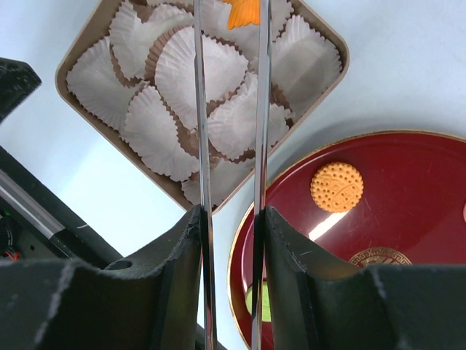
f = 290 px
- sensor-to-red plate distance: 27.0 cm.
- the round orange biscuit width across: 4.7 cm.
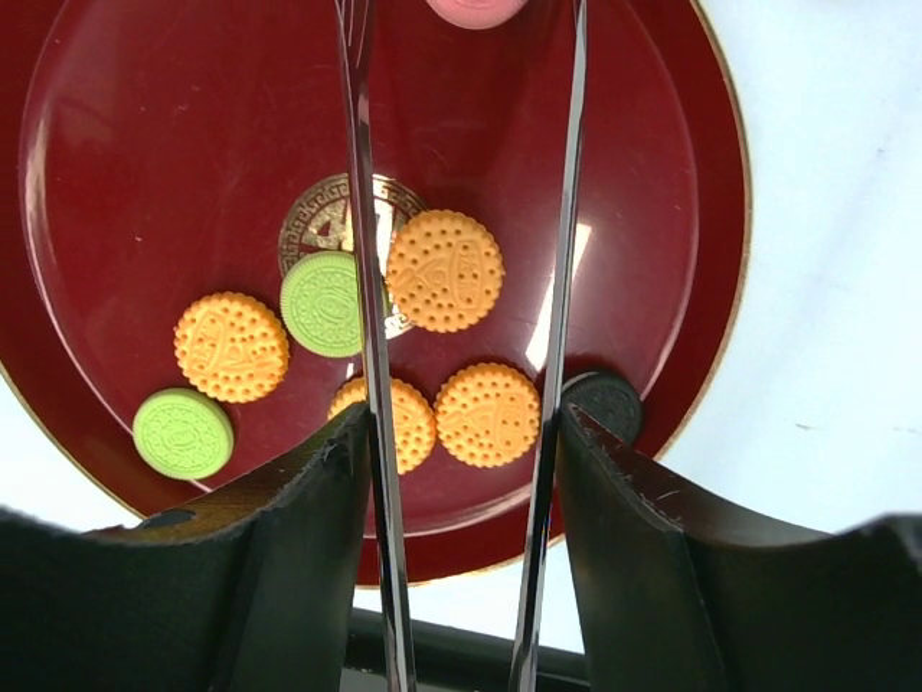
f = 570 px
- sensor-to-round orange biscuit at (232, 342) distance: 23.5 cm.
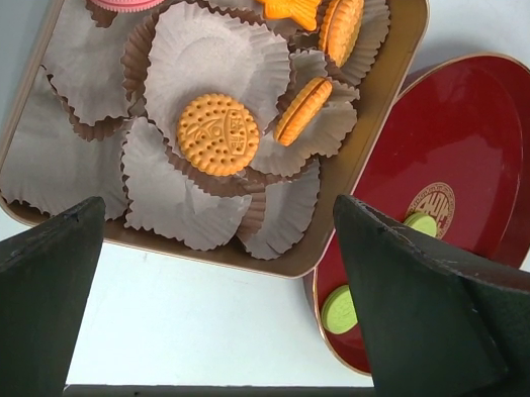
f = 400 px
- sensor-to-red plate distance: 36.0 cm.
